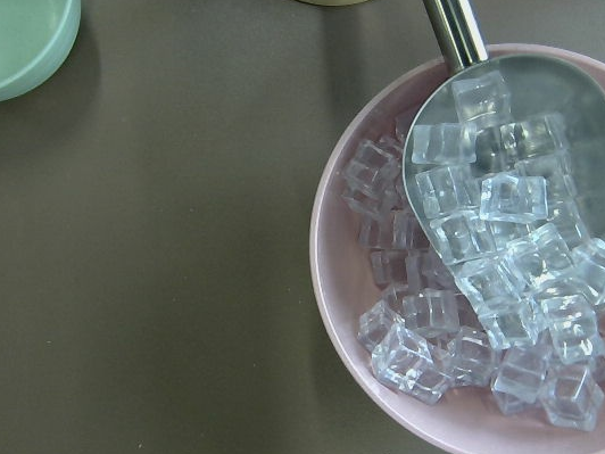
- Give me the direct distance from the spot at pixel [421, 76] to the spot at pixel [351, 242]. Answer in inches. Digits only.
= 4.3
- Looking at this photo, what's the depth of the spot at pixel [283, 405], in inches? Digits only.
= 13.4
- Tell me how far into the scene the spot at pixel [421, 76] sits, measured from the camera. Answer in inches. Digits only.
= 10.3
